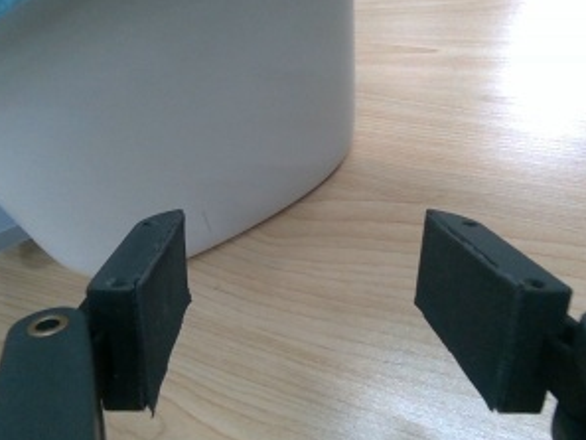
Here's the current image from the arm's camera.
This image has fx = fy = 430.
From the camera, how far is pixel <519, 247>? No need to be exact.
18cm

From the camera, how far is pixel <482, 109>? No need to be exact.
24cm

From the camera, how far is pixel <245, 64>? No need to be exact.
15cm

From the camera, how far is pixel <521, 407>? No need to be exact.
8cm

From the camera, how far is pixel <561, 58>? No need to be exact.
26cm

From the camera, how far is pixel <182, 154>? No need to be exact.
16cm

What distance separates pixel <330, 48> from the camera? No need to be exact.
18cm

